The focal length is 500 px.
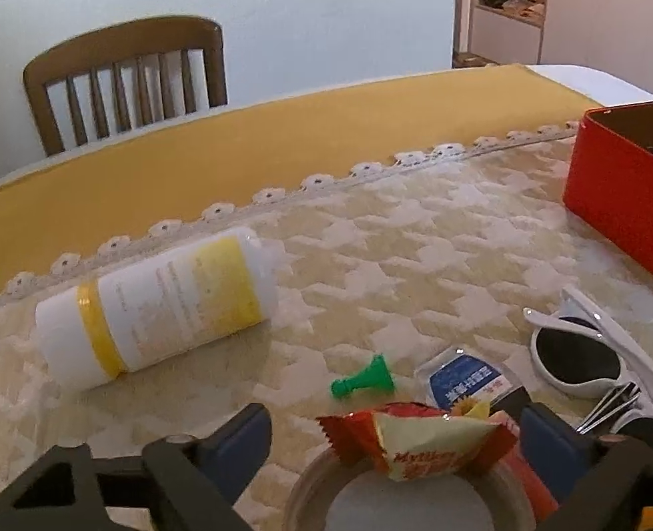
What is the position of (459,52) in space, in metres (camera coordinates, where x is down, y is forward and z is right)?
(-1.375, 2.904, 0.812)

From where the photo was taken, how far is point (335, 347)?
22.2cm

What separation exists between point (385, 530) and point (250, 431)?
52mm

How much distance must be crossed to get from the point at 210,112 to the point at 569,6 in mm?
2375

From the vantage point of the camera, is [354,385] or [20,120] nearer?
[354,385]

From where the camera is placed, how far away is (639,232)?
24.5 cm

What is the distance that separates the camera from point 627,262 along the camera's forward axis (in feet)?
0.825

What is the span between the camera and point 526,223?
0.285m

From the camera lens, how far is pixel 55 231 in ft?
1.053

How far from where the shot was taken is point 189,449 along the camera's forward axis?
0.105 meters

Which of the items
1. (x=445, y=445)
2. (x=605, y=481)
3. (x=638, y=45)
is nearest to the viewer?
(x=605, y=481)

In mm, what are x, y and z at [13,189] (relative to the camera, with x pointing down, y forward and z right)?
(-72, 387, -287)

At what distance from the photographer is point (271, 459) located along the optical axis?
0.179 m

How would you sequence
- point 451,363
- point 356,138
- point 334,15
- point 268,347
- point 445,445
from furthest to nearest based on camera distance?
point 334,15 → point 356,138 → point 268,347 → point 451,363 → point 445,445

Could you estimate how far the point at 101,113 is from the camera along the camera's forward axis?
0.983 metres

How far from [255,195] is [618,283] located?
232 mm

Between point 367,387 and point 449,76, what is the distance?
0.409 metres

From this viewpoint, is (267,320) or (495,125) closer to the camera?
(267,320)

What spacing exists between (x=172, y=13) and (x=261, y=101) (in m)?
0.687

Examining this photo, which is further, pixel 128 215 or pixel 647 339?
pixel 128 215

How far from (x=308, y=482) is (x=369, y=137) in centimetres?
29.7

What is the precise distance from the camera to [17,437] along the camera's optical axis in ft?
0.624

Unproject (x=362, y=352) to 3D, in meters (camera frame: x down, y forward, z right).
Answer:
(0.038, 0.219, 0.016)
